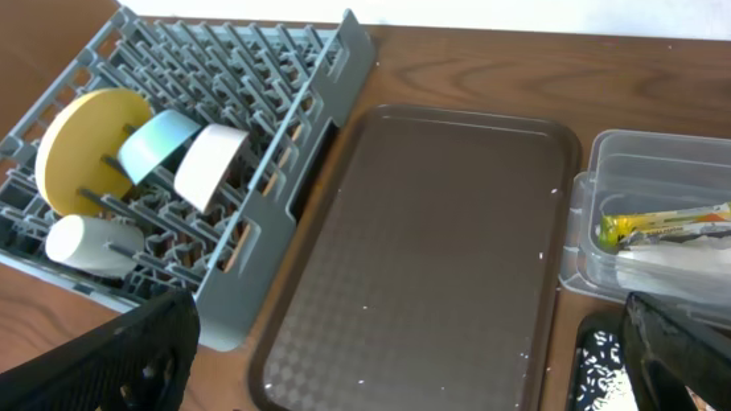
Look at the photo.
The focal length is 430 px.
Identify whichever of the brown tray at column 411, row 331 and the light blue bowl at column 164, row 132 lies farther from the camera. the light blue bowl
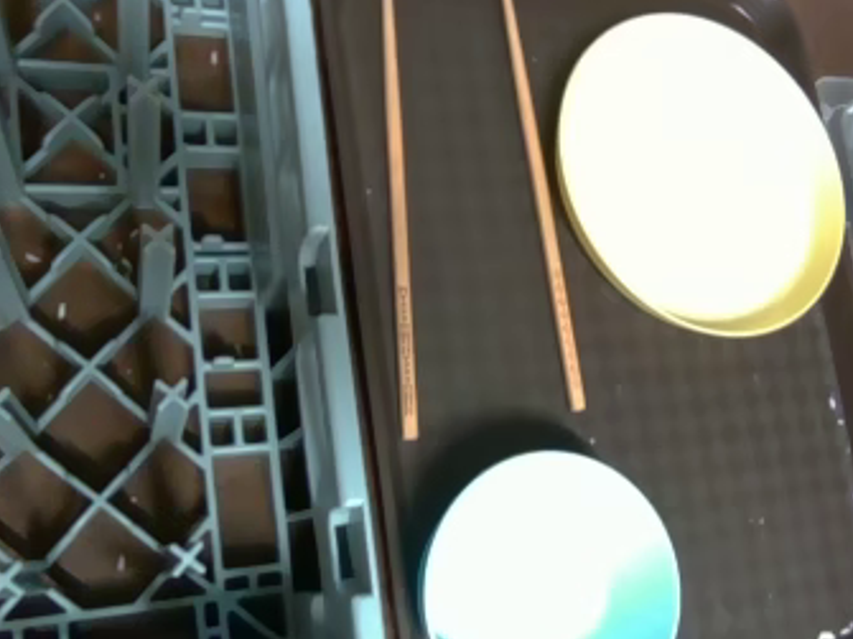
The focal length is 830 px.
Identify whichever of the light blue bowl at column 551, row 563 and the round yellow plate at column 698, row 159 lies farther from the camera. the round yellow plate
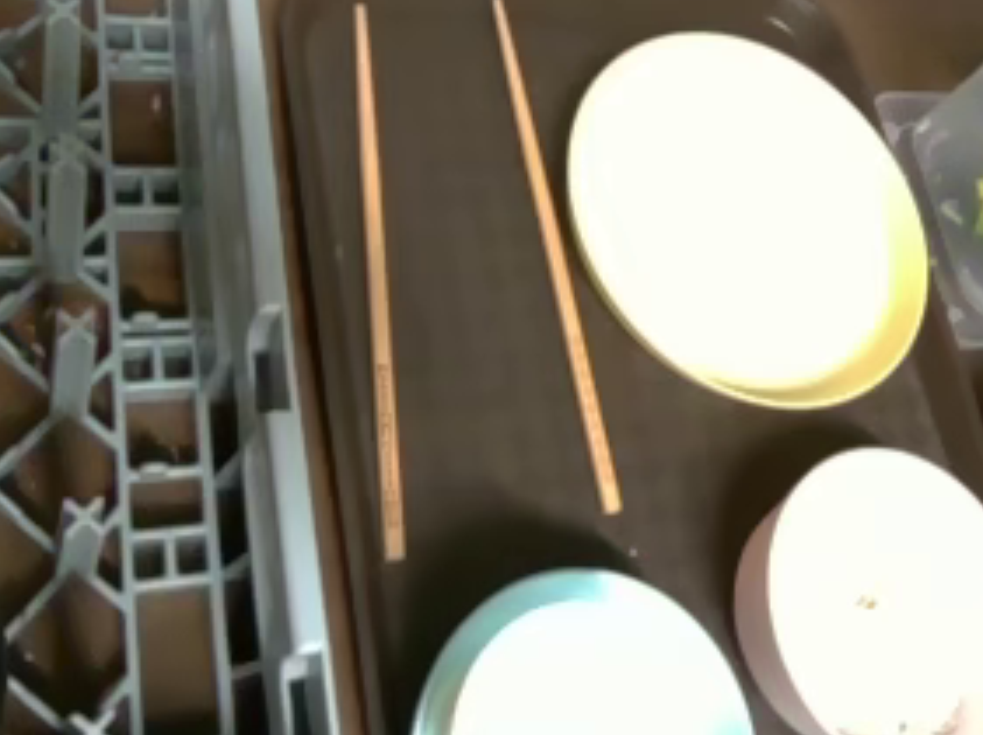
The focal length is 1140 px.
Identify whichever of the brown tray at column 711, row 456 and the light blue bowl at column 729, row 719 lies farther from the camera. the brown tray
